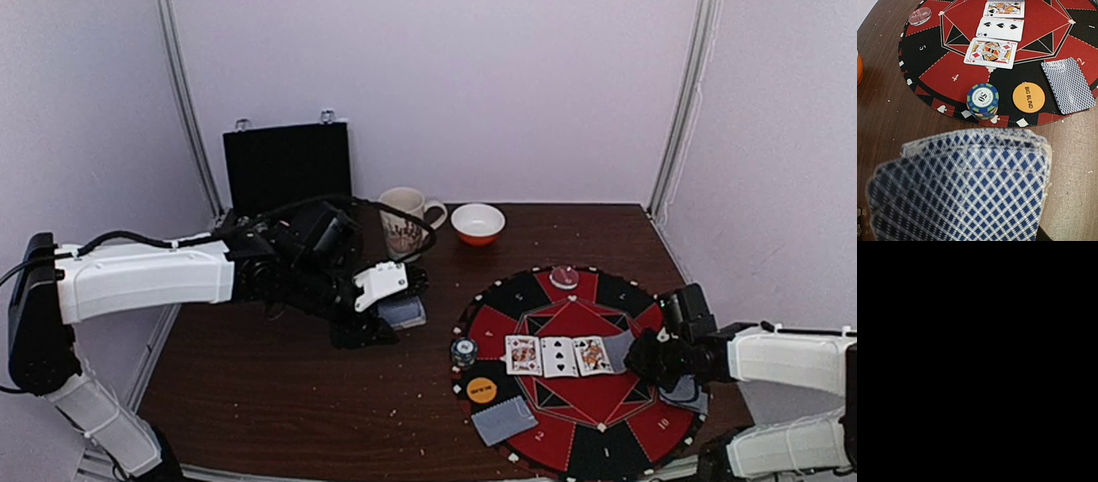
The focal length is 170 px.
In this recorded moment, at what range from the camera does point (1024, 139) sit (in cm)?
5.2

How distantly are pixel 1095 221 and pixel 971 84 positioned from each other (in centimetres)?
28.9

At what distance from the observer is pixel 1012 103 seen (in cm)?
24.4

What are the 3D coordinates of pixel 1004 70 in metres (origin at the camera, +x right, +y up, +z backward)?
(0.044, 0.081, -0.262)

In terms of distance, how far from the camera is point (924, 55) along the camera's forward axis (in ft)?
1.000

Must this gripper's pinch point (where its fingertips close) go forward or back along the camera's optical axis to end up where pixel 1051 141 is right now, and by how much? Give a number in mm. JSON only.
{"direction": "forward", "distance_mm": 129}

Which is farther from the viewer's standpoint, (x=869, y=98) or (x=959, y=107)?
(x=869, y=98)

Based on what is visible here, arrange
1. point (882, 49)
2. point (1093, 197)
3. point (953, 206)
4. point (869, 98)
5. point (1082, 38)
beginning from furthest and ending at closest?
point (882, 49) > point (869, 98) > point (1082, 38) > point (1093, 197) > point (953, 206)

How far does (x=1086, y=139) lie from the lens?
8.31 inches

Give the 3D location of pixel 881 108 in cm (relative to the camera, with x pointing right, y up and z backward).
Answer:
(-18.6, 2.4, -29.3)

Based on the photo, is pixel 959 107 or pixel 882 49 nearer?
pixel 959 107

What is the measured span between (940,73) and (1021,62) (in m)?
0.141

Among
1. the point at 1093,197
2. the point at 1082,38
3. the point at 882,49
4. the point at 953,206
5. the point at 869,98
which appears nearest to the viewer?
the point at 953,206

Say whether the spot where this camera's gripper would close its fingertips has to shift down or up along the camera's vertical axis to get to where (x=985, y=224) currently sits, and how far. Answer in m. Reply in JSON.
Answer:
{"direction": "up", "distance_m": 0.020}

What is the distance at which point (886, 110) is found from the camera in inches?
11.40

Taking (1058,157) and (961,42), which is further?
(961,42)

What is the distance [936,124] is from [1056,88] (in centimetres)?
19.4

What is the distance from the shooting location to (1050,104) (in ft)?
0.764

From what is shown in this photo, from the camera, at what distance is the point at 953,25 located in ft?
1.030

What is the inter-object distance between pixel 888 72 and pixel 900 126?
0.134 meters

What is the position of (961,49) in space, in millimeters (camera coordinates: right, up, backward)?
(-29, 130, -290)

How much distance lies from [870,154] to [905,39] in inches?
10.26

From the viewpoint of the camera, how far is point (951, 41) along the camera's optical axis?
11.85 inches

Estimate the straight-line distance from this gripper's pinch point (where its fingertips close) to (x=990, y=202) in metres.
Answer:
0.053

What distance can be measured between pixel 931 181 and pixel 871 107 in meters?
0.327

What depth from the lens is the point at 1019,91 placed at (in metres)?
0.244

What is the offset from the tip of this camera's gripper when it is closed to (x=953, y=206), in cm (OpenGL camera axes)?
(-0.8, 2.8, 4.4)
